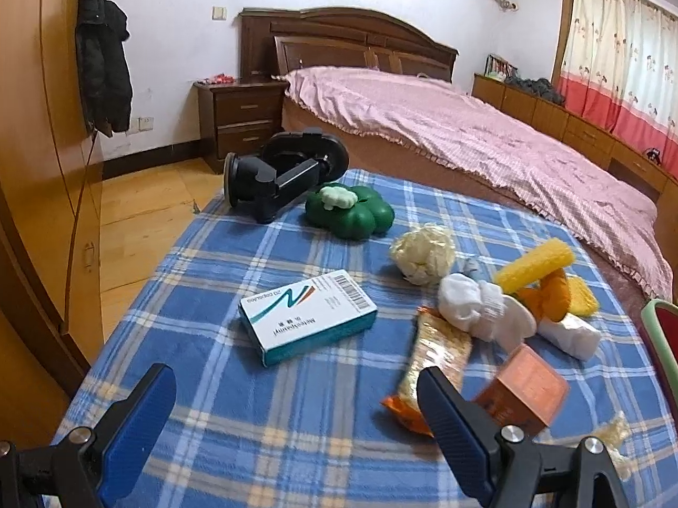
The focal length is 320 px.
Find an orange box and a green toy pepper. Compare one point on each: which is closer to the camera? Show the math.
Orange box: at (528, 392), depth ~ 14.6 cm
Green toy pepper: at (370, 216), depth ~ 31.9 cm
Comparison: 14.6 < 31.9
Closer: orange box
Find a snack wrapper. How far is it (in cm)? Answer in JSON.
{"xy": [440, 344], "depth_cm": 20.4}
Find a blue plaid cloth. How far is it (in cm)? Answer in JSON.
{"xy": [280, 482], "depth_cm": 15.0}
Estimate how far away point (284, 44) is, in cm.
161.4
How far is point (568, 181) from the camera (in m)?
0.866
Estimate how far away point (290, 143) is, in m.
0.384
